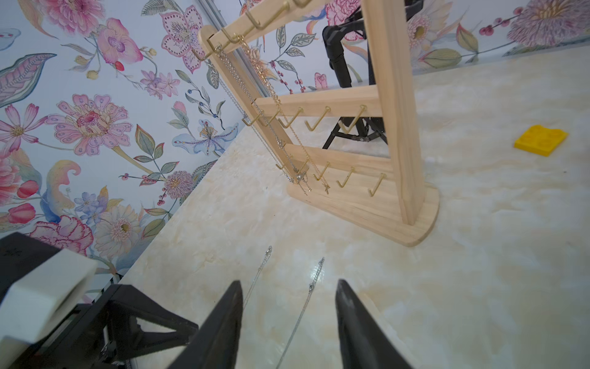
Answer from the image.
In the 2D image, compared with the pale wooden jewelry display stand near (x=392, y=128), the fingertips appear lower.
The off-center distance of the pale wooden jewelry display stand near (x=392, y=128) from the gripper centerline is 3 inches right.
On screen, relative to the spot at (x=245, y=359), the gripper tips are higher.
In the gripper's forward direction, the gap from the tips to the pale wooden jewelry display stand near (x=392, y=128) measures 4 inches.
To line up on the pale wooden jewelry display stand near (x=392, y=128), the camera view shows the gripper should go up.
